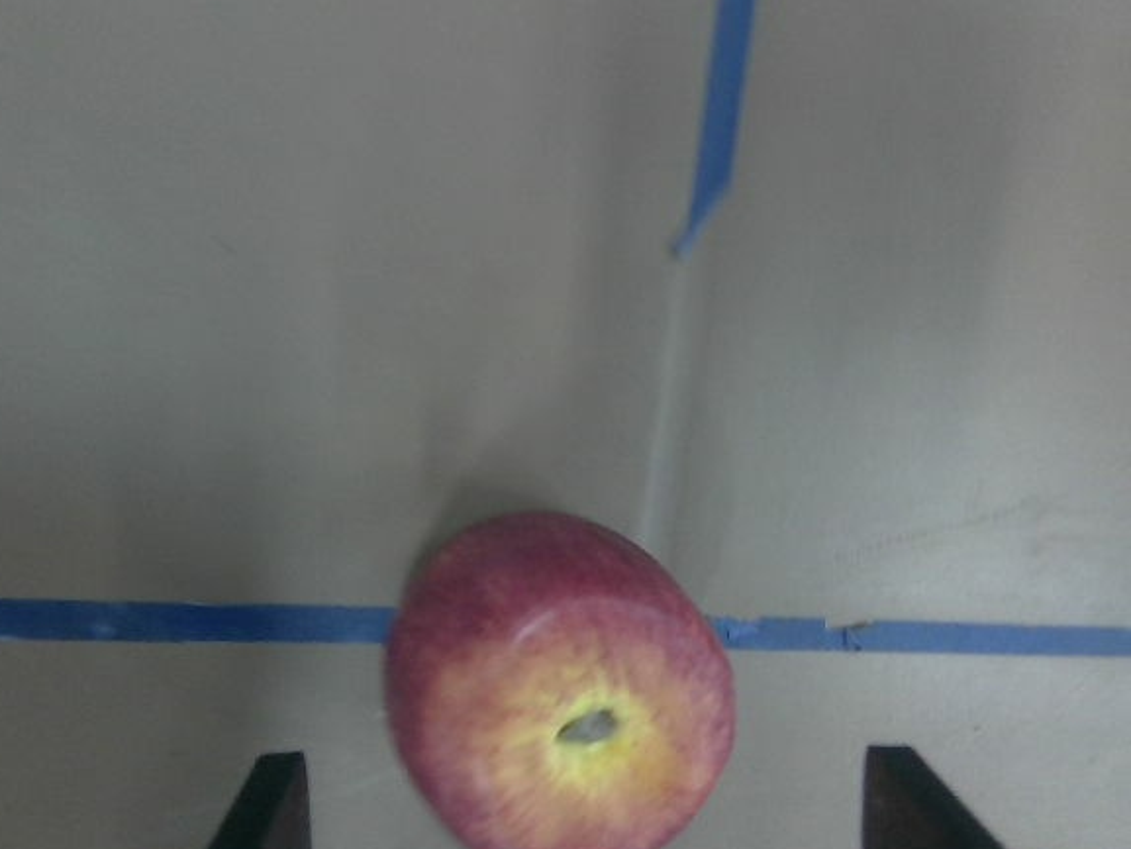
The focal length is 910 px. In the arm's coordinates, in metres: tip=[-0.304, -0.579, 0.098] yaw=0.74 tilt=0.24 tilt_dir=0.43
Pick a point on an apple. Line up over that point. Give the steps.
Apple: pixel (510, 689)
Spot straight below the gripper: (514, 657)
Error right in the image ~ -0.001 m
Error up in the image ~ -0.007 m
Image right, in the arm's axes = (cos(yaw), sin(yaw)) = (cos(0.74), sin(0.74)) = (0.738, 0.674)
Image up, in the arm's axes = (-sin(yaw), cos(yaw)) = (-0.674, 0.738)
Move = error right * image right + error up * image up = -0.001 * (0.738, 0.674) + (-0.007) * (-0.674, 0.738) = (0.004, -0.006) m
New position = tip + move = (-0.304, -0.579) + (0.004, -0.006) = (-0.300, -0.585) m
Distance to move = sqrt(0.004**2 + (-0.006)**2) = 0.007 m
Lined up before the move (within 0.02 m)? 0.007 < 0.02, so yes
